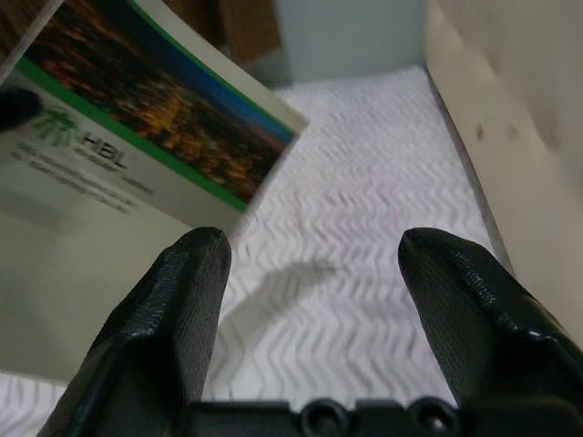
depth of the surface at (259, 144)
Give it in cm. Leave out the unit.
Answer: 32.0
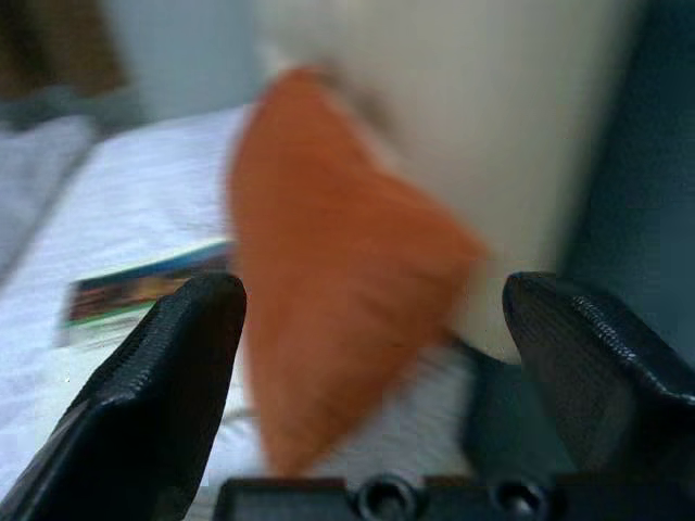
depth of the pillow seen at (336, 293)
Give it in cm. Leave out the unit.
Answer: 29.5
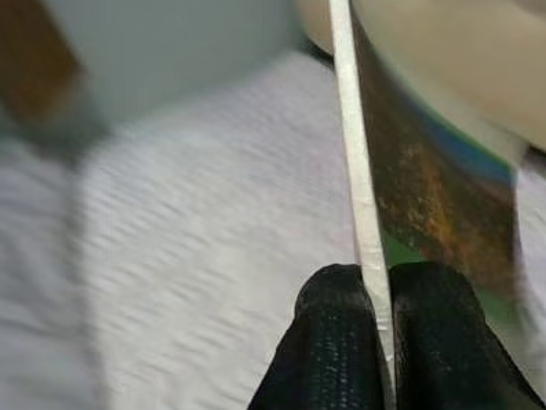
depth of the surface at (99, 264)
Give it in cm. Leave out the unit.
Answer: 58.3
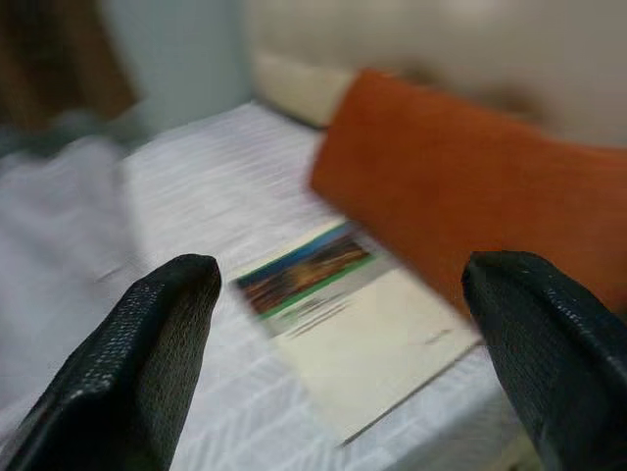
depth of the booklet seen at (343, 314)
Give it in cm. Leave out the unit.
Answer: 48.7
